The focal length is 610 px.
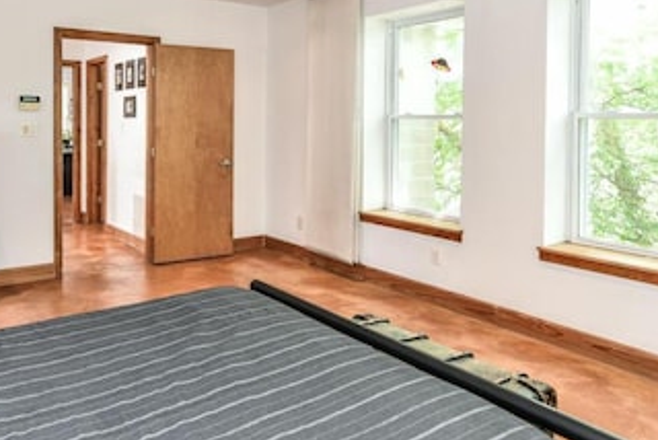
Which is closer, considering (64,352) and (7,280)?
(64,352)

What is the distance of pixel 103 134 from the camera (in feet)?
22.0

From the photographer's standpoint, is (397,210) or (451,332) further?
(397,210)

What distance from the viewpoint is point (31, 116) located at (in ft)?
14.7

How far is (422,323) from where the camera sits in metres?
4.15

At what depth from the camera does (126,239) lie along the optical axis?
6199 millimetres

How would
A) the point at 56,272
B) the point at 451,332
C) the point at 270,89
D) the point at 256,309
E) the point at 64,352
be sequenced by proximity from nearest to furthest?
1. the point at 64,352
2. the point at 256,309
3. the point at 451,332
4. the point at 56,272
5. the point at 270,89

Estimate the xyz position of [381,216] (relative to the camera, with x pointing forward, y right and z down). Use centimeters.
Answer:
(499, 39, -4)

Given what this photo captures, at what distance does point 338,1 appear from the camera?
502 centimetres

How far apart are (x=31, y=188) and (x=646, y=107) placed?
13.9 ft

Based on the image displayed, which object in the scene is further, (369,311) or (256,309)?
(369,311)

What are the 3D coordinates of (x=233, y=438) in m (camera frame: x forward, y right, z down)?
(1.37, -0.22, 0.48)

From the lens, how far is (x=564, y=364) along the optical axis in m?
3.58

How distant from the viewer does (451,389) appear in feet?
5.50

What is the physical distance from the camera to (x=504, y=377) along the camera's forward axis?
8.17ft

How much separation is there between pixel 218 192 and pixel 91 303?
6.22 ft

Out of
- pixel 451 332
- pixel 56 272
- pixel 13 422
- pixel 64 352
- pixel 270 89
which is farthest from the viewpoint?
pixel 270 89

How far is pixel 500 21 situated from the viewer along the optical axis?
3.97 meters

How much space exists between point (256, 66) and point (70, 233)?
9.41 feet

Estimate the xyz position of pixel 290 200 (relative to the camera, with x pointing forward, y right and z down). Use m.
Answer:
(5.87, -0.39, -0.20)

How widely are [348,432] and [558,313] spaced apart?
2.80 meters

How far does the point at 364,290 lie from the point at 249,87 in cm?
237

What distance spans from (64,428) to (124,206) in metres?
5.19
